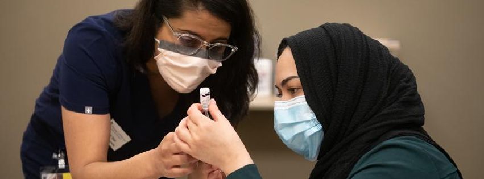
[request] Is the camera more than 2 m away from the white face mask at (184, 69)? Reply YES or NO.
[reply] NO
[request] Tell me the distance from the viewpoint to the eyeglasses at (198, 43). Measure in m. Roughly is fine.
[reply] 1.3 m
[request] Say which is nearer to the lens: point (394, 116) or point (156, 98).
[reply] point (394, 116)
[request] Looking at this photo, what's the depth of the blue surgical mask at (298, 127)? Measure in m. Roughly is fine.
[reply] 1.2 m
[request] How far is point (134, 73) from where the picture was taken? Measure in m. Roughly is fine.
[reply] 1.3 m
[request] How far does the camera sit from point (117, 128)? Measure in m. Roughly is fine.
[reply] 1.4 m
